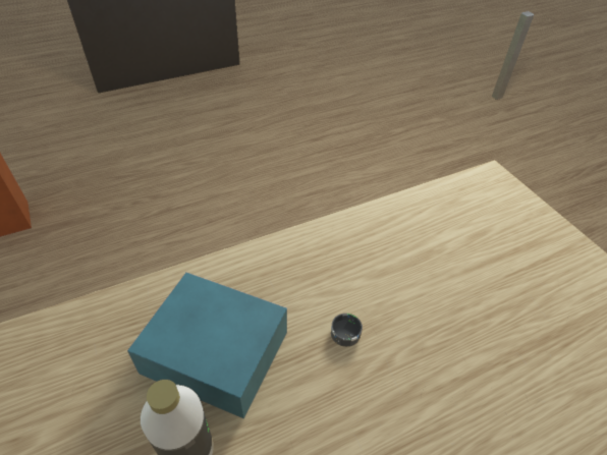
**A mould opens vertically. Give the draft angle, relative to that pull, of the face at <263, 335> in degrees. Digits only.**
90

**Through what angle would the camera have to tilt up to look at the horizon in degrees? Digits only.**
46

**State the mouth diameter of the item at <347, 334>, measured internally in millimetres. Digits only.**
42

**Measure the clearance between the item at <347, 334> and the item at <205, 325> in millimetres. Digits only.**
63

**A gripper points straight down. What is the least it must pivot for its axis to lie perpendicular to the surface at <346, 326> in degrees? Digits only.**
1

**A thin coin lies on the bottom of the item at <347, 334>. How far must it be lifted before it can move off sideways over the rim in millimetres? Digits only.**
15

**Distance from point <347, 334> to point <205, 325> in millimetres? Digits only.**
206

